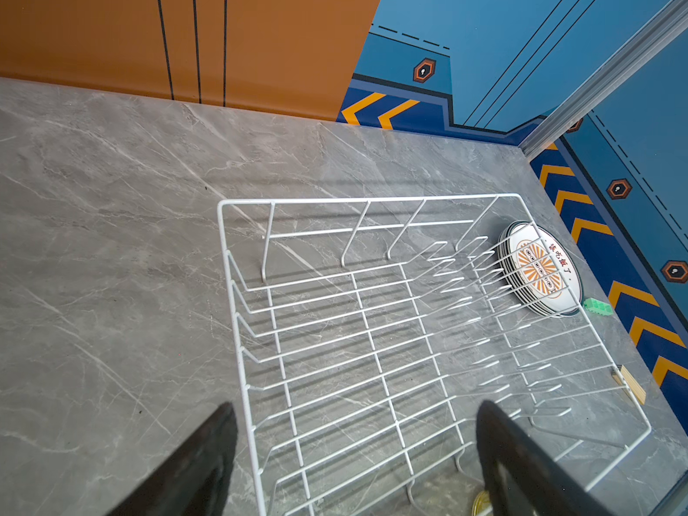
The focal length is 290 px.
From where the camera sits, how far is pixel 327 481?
30.7cm

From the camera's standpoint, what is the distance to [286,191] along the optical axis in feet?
1.445

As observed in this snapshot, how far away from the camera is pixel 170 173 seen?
390 millimetres

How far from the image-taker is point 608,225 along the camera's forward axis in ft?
2.180

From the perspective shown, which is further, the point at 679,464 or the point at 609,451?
the point at 679,464

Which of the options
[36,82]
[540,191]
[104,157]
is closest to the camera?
[104,157]

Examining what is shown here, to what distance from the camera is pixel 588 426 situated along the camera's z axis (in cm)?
45.6

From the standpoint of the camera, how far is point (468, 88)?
0.590m

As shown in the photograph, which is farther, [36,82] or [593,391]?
[593,391]

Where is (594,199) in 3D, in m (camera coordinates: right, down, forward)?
(0.619, -0.135, 0.685)

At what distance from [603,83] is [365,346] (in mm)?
782

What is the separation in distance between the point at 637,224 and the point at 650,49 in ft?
1.109

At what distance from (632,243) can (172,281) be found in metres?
0.895

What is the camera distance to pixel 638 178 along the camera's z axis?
2.000ft

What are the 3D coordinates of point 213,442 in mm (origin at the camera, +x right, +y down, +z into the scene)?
(-33, 44, 77)

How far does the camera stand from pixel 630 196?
625mm

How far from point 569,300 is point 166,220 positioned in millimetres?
656

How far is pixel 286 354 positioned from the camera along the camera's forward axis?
0.343 m

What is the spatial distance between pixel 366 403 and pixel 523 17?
63.5 cm

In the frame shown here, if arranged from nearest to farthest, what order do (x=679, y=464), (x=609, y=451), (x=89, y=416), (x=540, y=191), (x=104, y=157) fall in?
(x=89, y=416) → (x=104, y=157) → (x=609, y=451) → (x=679, y=464) → (x=540, y=191)

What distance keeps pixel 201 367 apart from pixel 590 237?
873mm

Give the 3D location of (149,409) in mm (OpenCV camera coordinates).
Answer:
(-180, 132, 284)
